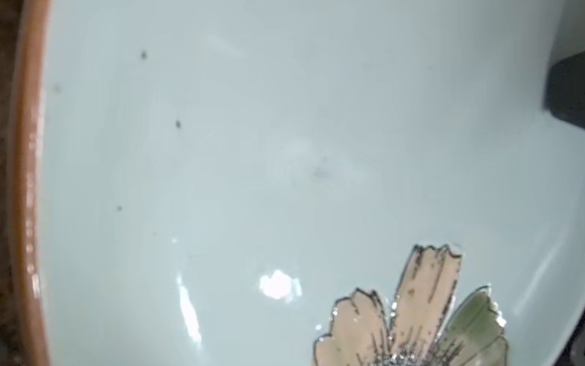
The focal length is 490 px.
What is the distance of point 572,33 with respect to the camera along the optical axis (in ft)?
0.518

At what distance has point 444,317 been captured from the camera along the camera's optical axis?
0.513 feet

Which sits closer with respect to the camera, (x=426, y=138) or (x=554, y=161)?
(x=426, y=138)

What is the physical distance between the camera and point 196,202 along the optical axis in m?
0.088

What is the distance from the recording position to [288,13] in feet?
0.291

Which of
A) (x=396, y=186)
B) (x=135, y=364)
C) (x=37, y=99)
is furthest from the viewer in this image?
(x=396, y=186)

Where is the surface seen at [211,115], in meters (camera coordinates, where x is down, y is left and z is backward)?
(-0.011, 0.014, -0.084)

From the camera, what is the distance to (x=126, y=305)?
8.0cm

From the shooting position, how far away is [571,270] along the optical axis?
0.623ft

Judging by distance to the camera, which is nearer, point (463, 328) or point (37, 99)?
point (37, 99)

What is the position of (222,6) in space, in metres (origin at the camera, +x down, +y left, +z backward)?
(-0.026, 0.012, -0.078)

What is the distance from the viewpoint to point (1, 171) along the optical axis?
0.072 metres

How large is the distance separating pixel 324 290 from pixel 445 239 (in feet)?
0.141

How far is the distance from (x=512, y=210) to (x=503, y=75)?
41mm

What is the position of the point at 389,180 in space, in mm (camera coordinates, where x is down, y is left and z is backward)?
(0, -20, -127)

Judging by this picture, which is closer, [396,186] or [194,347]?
[194,347]

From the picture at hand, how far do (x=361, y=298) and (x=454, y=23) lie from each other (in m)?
0.062

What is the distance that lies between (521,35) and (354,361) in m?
0.085

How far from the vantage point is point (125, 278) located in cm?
7.9

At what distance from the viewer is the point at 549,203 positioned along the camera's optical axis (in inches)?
7.00

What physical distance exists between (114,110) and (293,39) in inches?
1.41

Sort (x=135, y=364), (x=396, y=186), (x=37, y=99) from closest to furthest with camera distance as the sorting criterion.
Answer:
(x=37, y=99), (x=135, y=364), (x=396, y=186)
